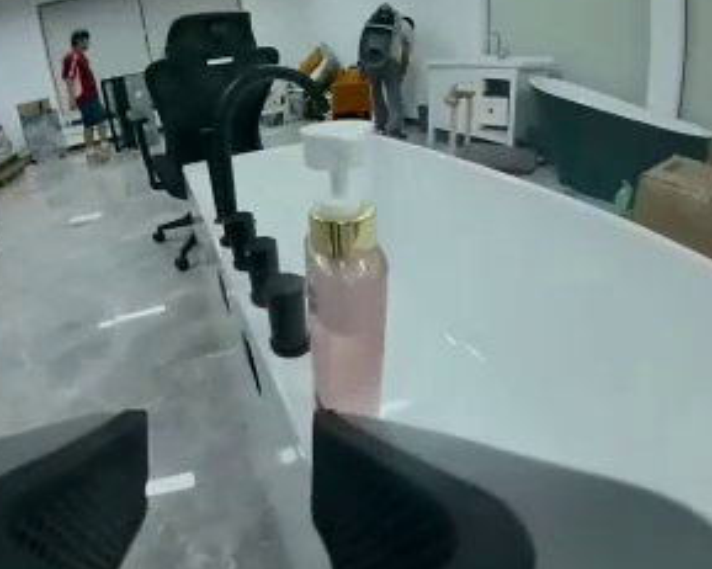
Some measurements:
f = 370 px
How far is the surface at 92,1 beyond the bottle near 348,279 as seen from the camera?
(A) 208.6 inches (B) 66.2 inches (C) 117.5 inches (D) 37.3 inches
Answer: (C) 117.5 inches
The surface at 89,341: less than 84 inches from camera?
(A) No (B) Yes
Answer: (B) Yes
Given the surface at 67,328 and the surface at 351,94, return the one closer to the camera.
(A) the surface at 351,94 (B) the surface at 67,328
Answer: (B) the surface at 67,328
What's the distance to the surface at 205,375 from the camera position?
(A) 43.1 inches (B) 89.1 inches
Answer: (A) 43.1 inches
Along the viewing direction, how far away is the surface at 323,365?
(A) 9.3 inches (B) 2.3 inches (C) 4.6 inches
Answer: (A) 9.3 inches
How far is the surface at 254,250 from where the picture was taken?
(A) 16.8 inches (B) 1.6 inches (C) 3.5 inches (D) 7.6 inches
Answer: (A) 16.8 inches
